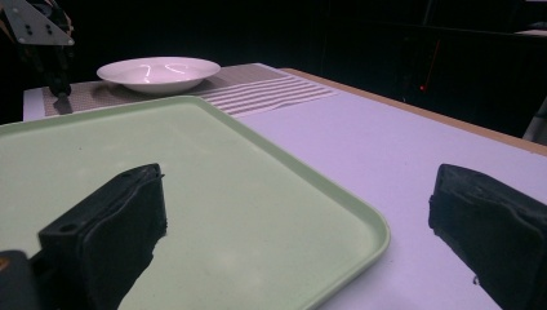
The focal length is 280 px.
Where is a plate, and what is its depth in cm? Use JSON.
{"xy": [156, 75], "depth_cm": 56.4}
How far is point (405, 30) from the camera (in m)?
1.06
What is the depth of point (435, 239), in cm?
21.2
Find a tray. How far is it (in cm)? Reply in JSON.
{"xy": [274, 237], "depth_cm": 20.5}
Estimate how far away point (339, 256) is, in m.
0.19
